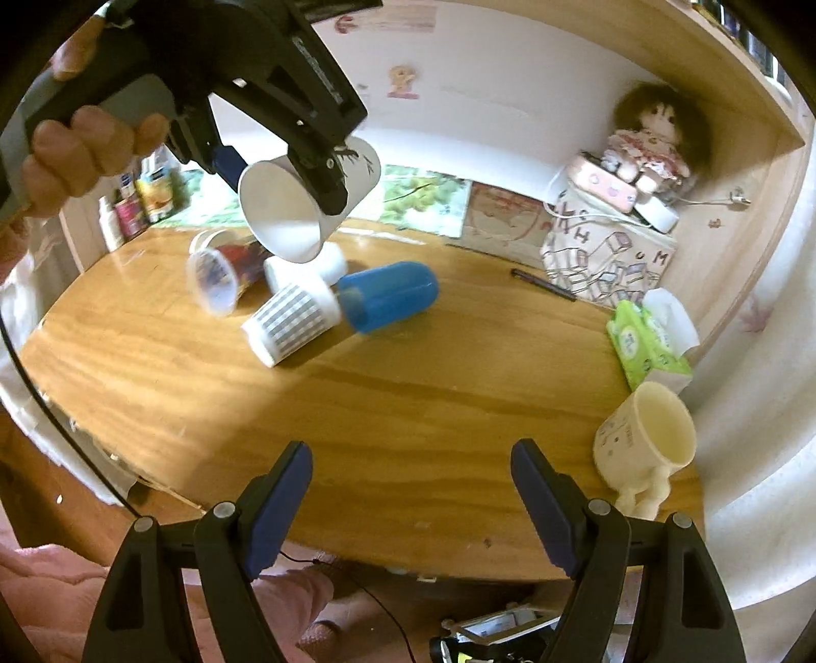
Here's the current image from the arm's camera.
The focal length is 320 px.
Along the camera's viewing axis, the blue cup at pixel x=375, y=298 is 0.306 m out.
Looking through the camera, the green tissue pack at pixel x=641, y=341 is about 0.324 m away.
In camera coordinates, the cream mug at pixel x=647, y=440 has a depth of 0.199 m.
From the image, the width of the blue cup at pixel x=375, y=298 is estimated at 0.063 m.
